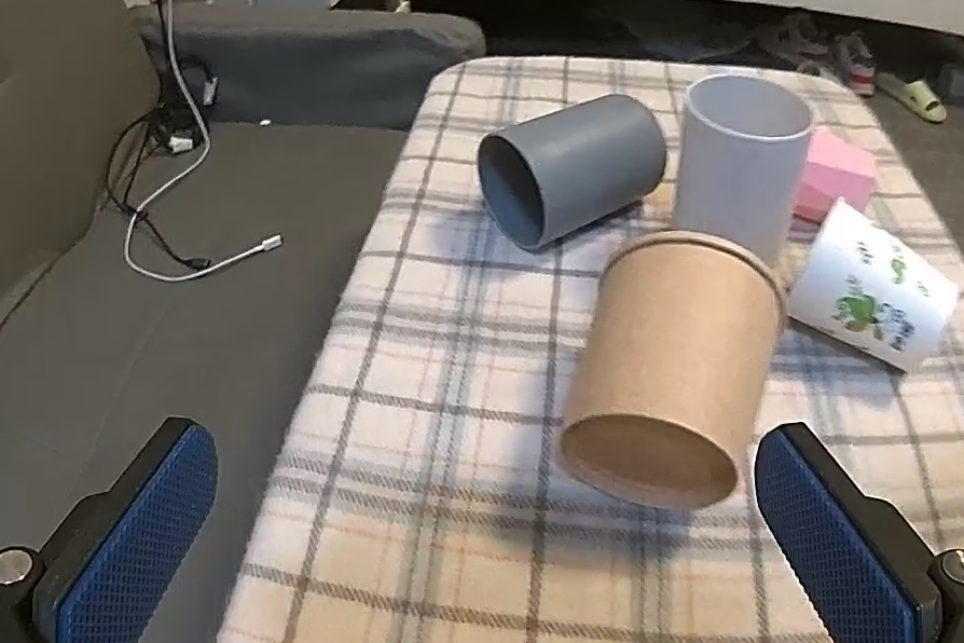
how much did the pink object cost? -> can't tell from the photo
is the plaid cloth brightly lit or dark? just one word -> bright
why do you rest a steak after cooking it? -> so the juices redistribute
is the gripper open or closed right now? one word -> open
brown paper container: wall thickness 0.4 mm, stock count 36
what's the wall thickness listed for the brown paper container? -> it's listed as 0.4 mm.
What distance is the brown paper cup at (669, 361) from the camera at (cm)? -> 23.0 cm
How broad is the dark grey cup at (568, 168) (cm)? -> 7.2 cm
